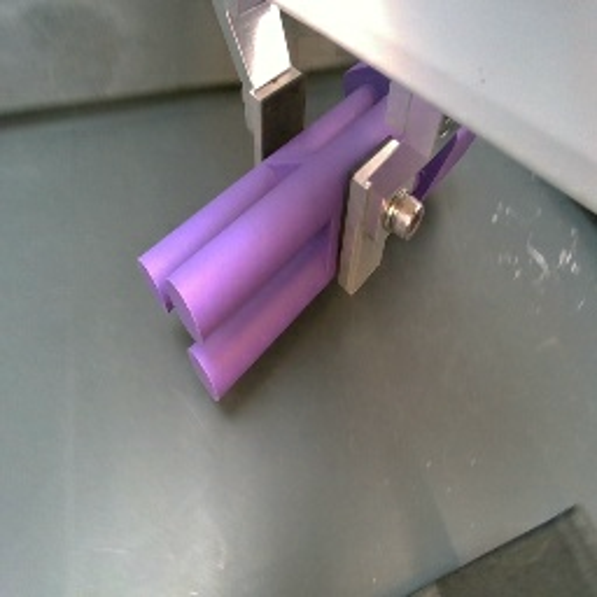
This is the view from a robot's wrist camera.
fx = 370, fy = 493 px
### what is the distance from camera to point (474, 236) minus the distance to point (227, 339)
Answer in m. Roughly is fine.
0.06 metres more distance.

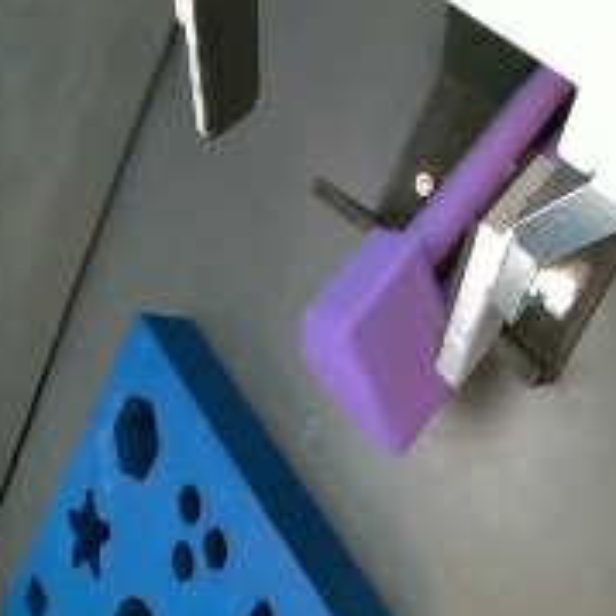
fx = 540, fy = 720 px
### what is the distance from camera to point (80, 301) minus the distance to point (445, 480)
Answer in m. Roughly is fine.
0.16 metres more distance.

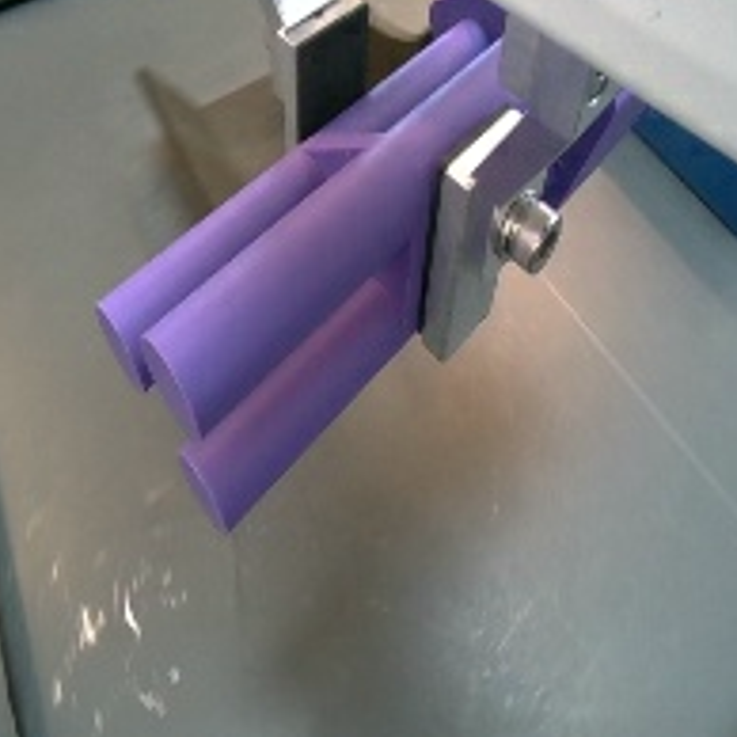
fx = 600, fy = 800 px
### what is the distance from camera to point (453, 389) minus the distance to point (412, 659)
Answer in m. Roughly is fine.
0.05 metres more distance.

